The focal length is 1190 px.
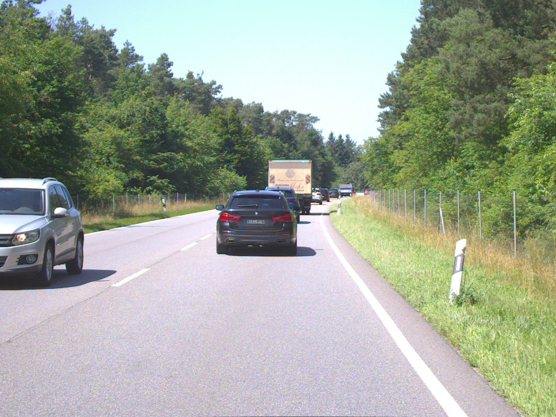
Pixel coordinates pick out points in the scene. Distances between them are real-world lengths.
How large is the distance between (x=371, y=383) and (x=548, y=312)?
5.64 meters

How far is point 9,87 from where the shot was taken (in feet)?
134

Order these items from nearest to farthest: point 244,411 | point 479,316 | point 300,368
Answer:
point 244,411 < point 300,368 < point 479,316

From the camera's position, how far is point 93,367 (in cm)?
1001

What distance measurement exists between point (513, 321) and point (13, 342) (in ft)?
17.1

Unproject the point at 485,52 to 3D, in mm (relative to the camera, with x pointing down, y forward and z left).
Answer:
(-7178, 55168, -9642)

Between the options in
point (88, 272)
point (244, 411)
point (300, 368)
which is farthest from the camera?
point (88, 272)

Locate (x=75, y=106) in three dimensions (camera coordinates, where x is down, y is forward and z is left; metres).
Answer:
(-5.02, 59.14, 10.04)

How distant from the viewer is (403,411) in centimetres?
824

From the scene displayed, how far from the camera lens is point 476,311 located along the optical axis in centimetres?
1322

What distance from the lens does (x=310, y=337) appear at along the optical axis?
1213 cm

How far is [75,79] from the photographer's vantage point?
57518 mm

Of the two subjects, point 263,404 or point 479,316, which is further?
point 479,316

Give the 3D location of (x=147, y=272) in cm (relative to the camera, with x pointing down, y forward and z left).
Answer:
(112, 2100, 229)

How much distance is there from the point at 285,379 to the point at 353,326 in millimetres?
3735

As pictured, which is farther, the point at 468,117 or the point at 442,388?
the point at 468,117

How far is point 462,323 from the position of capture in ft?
40.6

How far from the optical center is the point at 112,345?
11.4m

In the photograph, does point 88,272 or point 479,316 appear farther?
point 88,272

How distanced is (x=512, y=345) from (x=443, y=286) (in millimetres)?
6569

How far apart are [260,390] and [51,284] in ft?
32.3

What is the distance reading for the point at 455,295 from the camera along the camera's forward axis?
1534cm

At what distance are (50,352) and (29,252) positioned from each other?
7988mm
